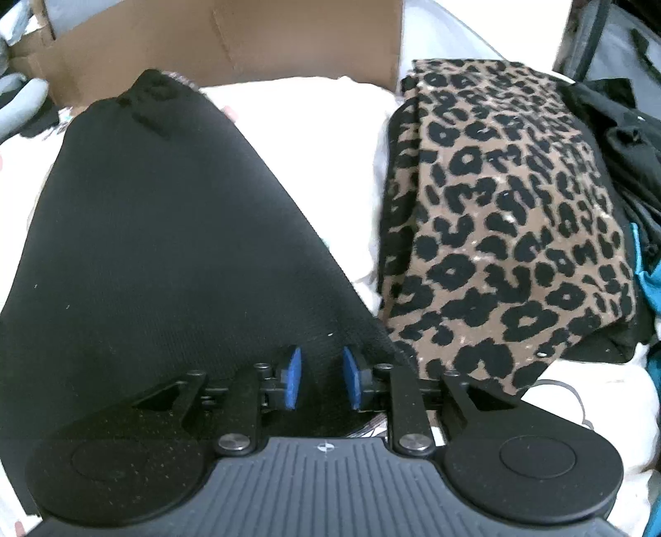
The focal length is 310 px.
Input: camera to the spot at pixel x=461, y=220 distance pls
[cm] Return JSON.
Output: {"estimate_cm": 16.5}
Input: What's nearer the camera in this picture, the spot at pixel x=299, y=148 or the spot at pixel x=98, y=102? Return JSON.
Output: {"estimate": "spot at pixel x=299, y=148"}
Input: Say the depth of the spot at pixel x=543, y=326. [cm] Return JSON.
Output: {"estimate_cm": 14.4}
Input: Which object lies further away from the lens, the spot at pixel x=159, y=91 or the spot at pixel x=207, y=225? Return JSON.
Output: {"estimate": "spot at pixel x=159, y=91"}
